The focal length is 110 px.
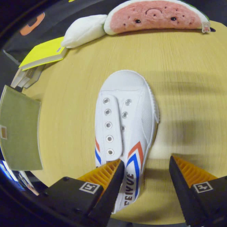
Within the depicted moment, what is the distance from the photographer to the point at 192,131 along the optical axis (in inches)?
5.03

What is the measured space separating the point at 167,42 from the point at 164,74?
0.122 m

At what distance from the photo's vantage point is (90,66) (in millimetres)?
258

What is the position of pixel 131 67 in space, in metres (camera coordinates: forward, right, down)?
(0.202, 0.029, -0.104)

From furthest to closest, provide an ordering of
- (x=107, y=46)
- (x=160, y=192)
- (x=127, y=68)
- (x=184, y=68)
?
(x=107, y=46) > (x=127, y=68) > (x=184, y=68) > (x=160, y=192)

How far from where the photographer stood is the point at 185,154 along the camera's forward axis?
123mm

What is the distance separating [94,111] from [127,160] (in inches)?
4.73

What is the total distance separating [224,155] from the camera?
91mm

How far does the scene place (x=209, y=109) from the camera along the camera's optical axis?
12.2 cm

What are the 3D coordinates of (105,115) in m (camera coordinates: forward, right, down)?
(0.153, -0.011, 0.003)

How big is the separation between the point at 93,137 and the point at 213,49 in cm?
34.6

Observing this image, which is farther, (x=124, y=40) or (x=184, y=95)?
(x=124, y=40)

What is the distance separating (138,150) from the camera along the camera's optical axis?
0.406 feet

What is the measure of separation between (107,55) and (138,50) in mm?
78

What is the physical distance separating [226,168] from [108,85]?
255 millimetres

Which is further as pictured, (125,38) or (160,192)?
(125,38)

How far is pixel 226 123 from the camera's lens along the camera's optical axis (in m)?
0.103

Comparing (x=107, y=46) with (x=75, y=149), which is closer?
(x=75, y=149)

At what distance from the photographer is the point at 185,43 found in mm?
163

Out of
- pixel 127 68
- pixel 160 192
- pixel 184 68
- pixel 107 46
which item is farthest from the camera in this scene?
pixel 107 46

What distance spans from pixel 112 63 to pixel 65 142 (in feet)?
0.746

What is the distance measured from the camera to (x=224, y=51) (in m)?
0.114

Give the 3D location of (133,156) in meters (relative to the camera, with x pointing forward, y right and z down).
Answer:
(0.123, 0.021, 0.060)
